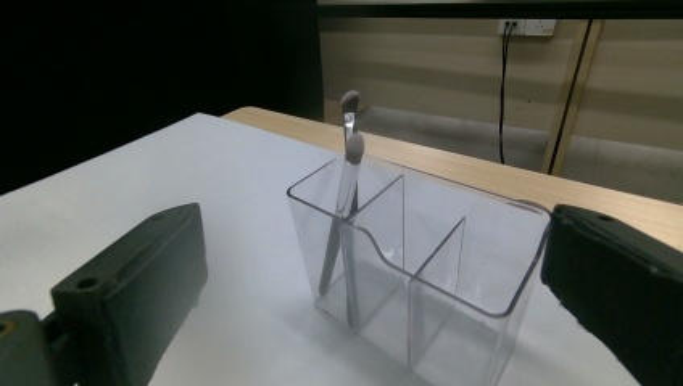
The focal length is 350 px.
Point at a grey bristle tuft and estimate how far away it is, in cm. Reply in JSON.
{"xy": [356, 142], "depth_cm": 14.5}
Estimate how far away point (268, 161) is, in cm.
44.4
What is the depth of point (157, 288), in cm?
6.8
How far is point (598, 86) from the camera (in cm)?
113.5
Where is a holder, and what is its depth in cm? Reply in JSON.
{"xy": [458, 230], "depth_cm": 19.3}
